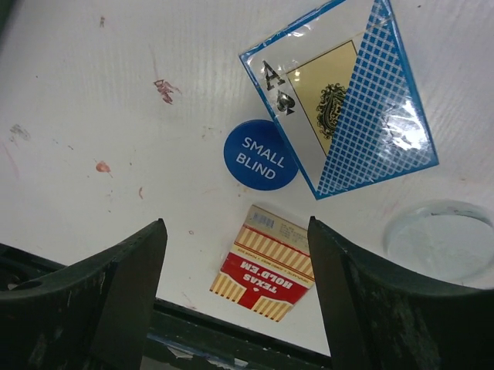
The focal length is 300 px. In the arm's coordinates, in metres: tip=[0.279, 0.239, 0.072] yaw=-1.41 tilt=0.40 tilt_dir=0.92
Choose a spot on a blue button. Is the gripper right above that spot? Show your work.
Blue button: at (258, 158)
Going straight down, the gripper lands at: (263, 170)
Offset right in the picture ≈ -0.004 m
Offset up in the picture ≈ 0.009 m
Picture right, in the arm's axes = (cos(yaw), sin(yaw)) = (cos(-1.41), sin(-1.41)) = (0.160, -0.987)
Picture up, in the arm's axes = (-sin(yaw), cos(yaw)) = (0.987, 0.160)
Move = offset right × picture right + offset up × picture up = -0.004 × (0.160, -0.987) + 0.009 × (0.987, 0.160) = (0.008, 0.005) m
Goal = tip + move = (0.279, 0.239) + (0.008, 0.005) = (0.287, 0.244) m
Distance to move = √(0.008² + 0.005²) = 0.009 m
Lined up (within 0.02 m)? 0.009 < 0.02, so yes
